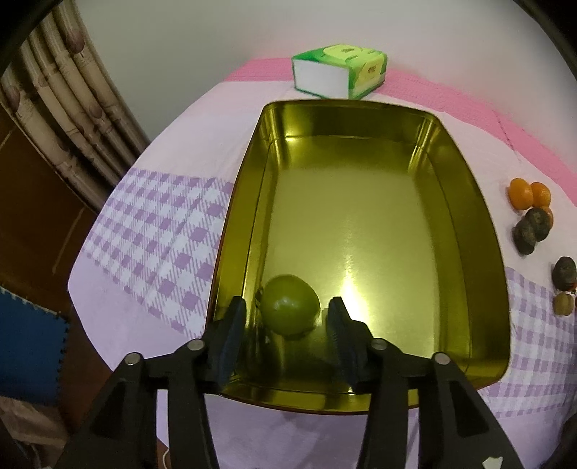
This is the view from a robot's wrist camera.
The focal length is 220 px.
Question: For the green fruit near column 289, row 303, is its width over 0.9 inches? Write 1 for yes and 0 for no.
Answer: 1

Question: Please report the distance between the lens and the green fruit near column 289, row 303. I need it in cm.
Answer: ~11.7 centimetres

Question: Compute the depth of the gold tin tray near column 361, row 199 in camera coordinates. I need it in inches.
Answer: ~6.9 inches

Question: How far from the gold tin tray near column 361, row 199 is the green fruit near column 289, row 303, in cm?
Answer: ~10.9 centimetres

